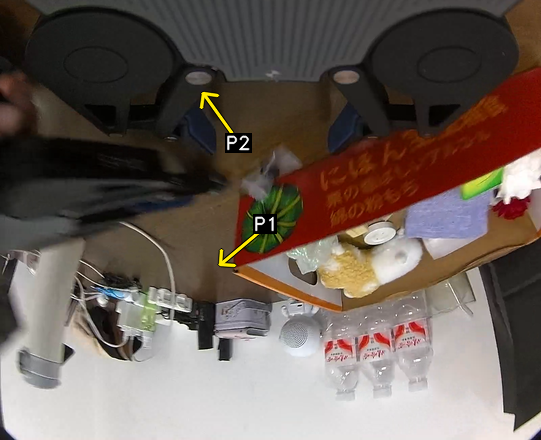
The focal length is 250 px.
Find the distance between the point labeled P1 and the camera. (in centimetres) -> 35.5 centimeters
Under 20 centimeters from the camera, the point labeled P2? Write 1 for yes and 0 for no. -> 1
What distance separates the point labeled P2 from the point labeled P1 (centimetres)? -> 26.3 centimeters
